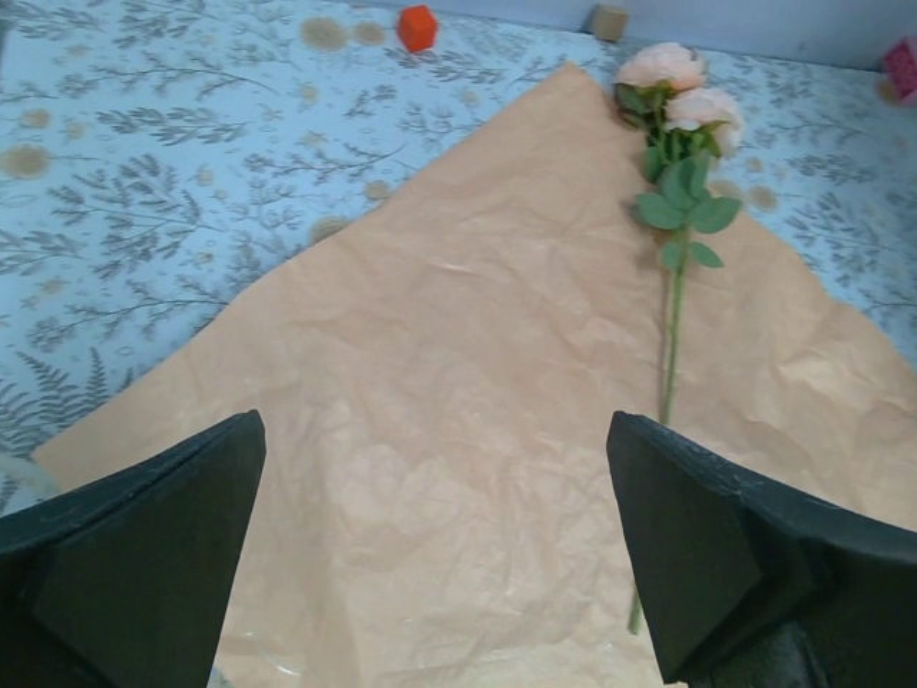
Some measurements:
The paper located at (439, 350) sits 28.9 centimeters from the gripper's fingertips.
